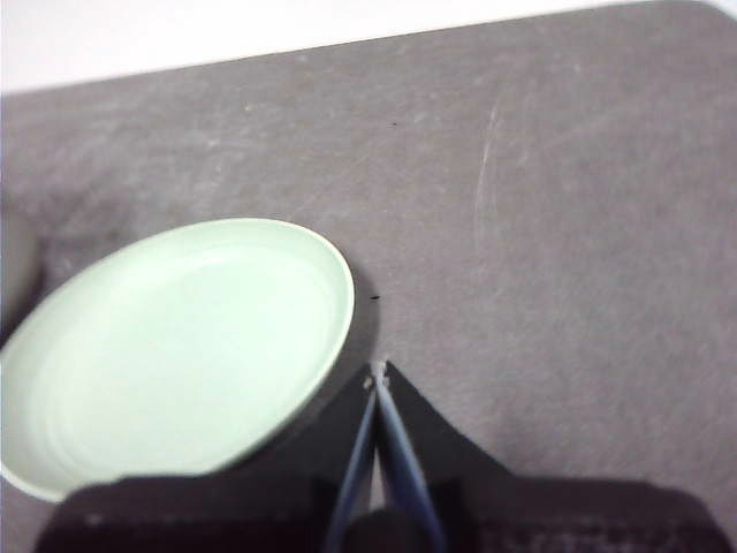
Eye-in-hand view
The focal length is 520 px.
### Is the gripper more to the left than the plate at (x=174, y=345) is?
nope

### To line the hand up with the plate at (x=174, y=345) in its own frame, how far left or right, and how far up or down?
left 11.9 cm, then down 7.6 cm

